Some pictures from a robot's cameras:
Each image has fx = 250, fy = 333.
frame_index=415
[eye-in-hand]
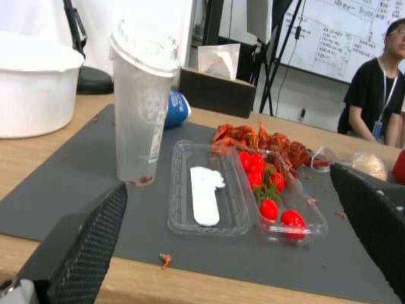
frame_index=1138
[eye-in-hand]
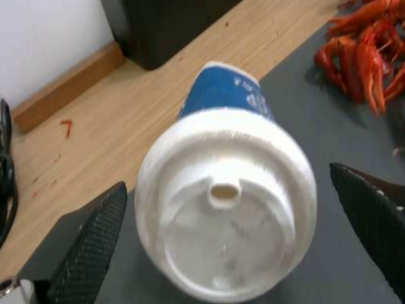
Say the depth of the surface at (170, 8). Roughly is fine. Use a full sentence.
The distance between the lens and the surface at (170, 8) is 0.32 m.
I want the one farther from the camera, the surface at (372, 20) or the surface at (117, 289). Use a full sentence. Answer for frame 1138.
Between the surface at (372, 20) and the surface at (117, 289), the object deeper in the scene is the surface at (372, 20).
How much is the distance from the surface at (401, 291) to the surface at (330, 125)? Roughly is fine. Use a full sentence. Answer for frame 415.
A straight line from the surface at (401, 291) to the surface at (330, 125) would be 3.19 m long.
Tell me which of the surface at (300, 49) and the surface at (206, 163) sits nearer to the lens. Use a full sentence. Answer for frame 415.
Comparing how far the surface at (300, 49) and the surface at (206, 163) are from the camera, the nearer is the surface at (206, 163).
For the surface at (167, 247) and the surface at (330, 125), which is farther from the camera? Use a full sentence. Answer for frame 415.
For the surface at (167, 247) versus the surface at (330, 125), the deeper object is the surface at (330, 125).
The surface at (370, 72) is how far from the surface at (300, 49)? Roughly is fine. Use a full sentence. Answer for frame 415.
The surface at (300, 49) and the surface at (370, 72) are 0.75 m apart.
